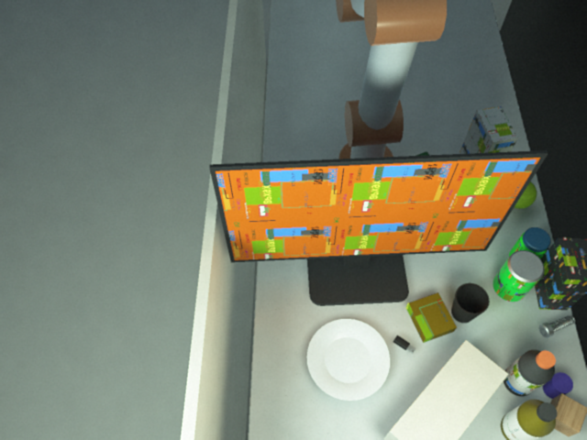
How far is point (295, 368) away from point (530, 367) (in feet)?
1.48

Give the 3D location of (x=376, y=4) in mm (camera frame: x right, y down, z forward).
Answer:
(132, -344, 882)

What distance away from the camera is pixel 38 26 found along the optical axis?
2.69m

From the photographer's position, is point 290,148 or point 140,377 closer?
point 290,148

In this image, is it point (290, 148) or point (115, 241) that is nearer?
point (290, 148)

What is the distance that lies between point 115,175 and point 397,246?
143.9cm

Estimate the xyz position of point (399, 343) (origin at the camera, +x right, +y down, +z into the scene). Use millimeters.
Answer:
(221, 258, 1158)

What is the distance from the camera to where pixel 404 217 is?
1.06m

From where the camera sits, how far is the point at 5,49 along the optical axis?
8.541ft

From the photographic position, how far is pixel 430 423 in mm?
1005

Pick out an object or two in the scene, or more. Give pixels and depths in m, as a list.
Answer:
- plate [348,359]: 1.149 m
- can [518,276]: 1.128 m

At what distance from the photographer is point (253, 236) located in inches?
43.05

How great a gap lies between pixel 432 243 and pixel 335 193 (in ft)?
0.97

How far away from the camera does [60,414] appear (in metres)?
1.75

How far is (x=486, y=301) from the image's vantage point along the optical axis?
3.750ft

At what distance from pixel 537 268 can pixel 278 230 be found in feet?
1.77

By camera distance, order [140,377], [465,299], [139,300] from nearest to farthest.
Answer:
[465,299], [140,377], [139,300]

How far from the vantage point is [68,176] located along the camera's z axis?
2227mm
